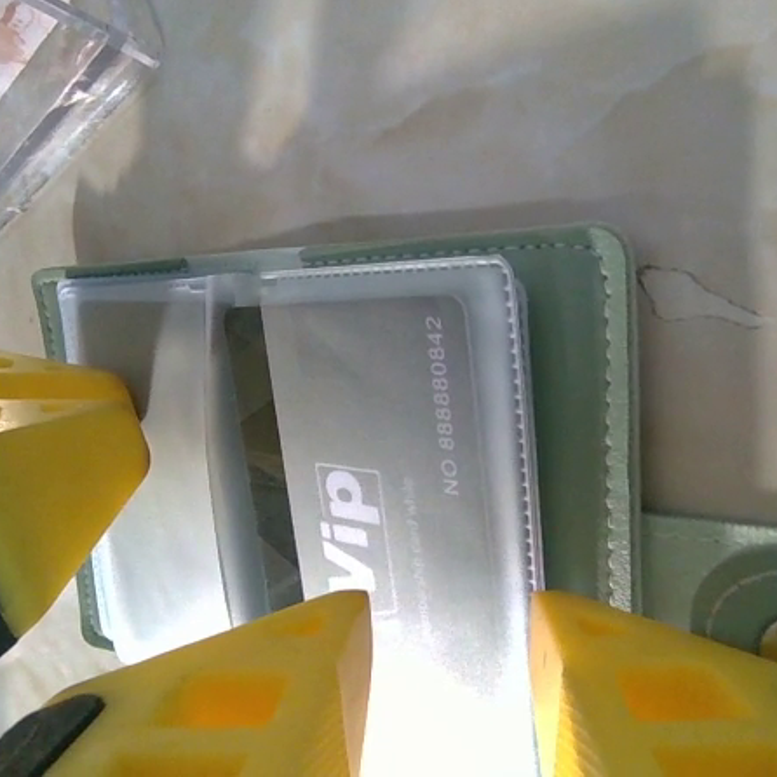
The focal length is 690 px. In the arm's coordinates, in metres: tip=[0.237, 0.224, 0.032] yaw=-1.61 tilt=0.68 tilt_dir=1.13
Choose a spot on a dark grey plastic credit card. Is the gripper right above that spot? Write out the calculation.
Dark grey plastic credit card: pixel (413, 446)
Spot straight below the gripper: (502, 586)
Error right in the image ≈ -0.016 m
Error up in the image ≈ 0.020 m
Image right, in the arm's axes = (cos(yaw), sin(yaw)) = (cos(-1.61), sin(-1.61)) = (-0.039, -0.999)
Image up, in the arm's axes = (-sin(yaw), cos(yaw)) = (0.999, -0.039)
Move = error right * image right + error up * image up = -0.016 * (-0.039, -0.999) + 0.020 * (0.999, -0.039) = (0.021, 0.015) m
Target = tip + move = (0.237, 0.224) + (0.021, 0.015) = (0.258, 0.239) m
Length of the move = sqrt(0.021^2 + 0.015^2) = 0.026 m
Lined up (within 0.02 m)? 0.026 >= 0.02, so no
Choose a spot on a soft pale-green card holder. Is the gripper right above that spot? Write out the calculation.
Soft pale-green card holder: pixel (579, 377)
Spot straight below the gripper: (502, 586)
Error right in the image ≈ 0.008 m
Error up in the image ≈ 0.032 m
Image right, in the arm's axes = (cos(yaw), sin(yaw)) = (cos(-1.61), sin(-1.61)) = (-0.039, -0.999)
Image up, in the arm's axes = (-sin(yaw), cos(yaw)) = (0.999, -0.039)
Move = error right * image right + error up * image up = 0.008 * (-0.039, -0.999) + 0.032 * (0.999, -0.039) = (0.032, -0.009) m
Target = tip + move = (0.237, 0.224) + (0.032, -0.009) = (0.269, 0.215) m
Length of the move = sqrt(0.032^2 + (-0.009)^2) = 0.033 m
Lined up (within 0.02 m)? 0.033 >= 0.02, so no
